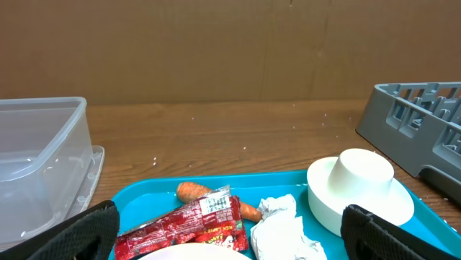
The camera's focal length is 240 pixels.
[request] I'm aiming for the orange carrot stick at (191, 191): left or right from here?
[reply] left
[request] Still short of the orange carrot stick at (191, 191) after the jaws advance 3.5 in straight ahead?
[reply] yes
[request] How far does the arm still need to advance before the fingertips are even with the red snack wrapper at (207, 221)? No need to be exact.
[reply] 0.12 m
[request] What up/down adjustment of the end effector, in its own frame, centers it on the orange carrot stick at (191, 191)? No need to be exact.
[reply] down: 0.13 m
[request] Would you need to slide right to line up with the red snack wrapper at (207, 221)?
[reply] no
